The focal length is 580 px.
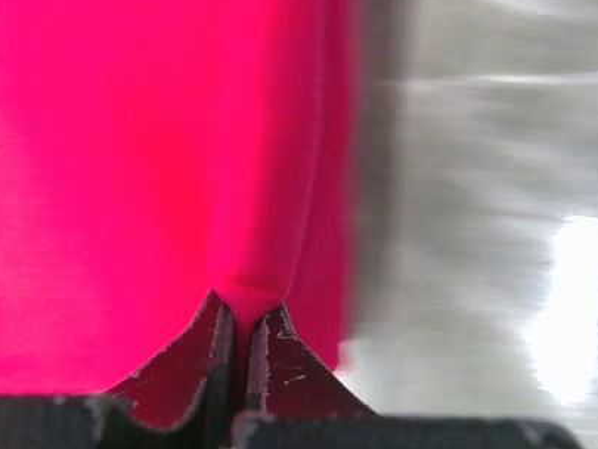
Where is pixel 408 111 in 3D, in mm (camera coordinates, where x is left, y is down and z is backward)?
(-32, -33, -172)

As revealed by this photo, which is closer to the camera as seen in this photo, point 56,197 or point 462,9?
point 462,9

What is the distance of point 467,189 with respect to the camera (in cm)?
17.1

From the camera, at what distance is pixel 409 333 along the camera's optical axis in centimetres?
18.2

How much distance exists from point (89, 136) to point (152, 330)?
0.067 metres

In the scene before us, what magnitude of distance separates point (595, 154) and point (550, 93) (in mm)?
21

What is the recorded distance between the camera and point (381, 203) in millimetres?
178

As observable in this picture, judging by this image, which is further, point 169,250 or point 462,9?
point 169,250

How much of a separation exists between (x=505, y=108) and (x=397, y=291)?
6.2 cm

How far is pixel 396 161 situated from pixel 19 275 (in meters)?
0.133

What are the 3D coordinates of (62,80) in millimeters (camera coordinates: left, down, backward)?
(76, -46, -183)

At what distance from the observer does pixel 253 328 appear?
0.112 meters

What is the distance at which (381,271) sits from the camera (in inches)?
7.14

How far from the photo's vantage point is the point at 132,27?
6.98 inches

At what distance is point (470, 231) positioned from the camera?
0.568ft

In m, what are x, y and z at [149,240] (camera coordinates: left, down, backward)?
(0.049, 0.005, -0.186)

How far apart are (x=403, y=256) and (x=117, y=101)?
102mm

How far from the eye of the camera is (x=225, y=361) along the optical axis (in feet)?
0.310

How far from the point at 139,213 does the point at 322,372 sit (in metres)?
0.113

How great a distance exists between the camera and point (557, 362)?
0.173 m
